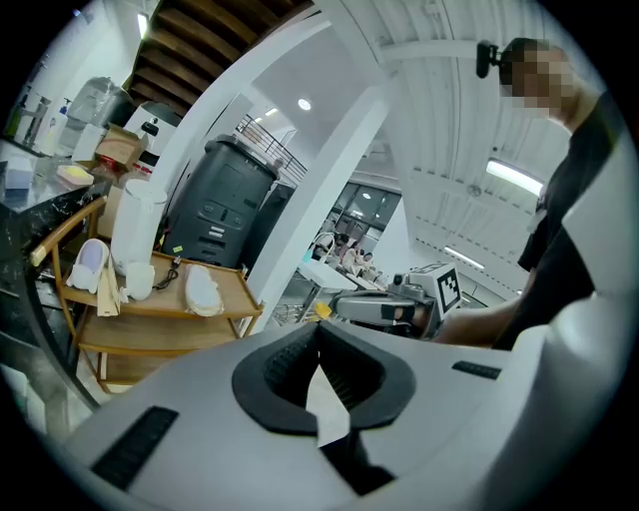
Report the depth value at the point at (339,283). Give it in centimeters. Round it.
127 centimeters
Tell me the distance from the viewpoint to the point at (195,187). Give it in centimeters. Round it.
75 centimeters
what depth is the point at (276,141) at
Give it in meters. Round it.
4.78 meters
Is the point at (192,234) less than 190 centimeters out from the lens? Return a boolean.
true
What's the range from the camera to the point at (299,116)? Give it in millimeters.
4066 millimeters
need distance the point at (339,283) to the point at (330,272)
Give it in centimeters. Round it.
20 centimeters
